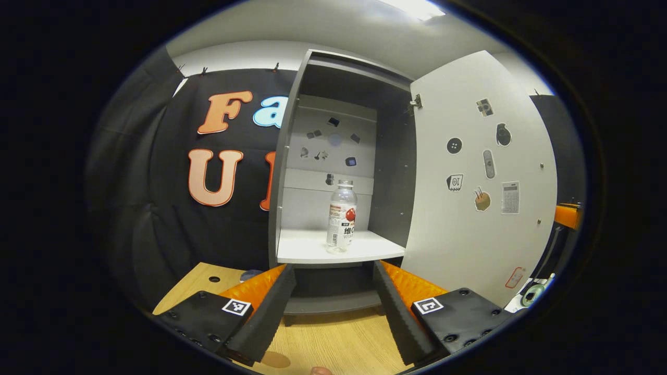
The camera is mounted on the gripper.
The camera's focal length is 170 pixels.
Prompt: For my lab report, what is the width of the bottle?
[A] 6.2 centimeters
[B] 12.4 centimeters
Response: [A]

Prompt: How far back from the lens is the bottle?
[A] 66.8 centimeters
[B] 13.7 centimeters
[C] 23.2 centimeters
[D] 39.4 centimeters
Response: [D]

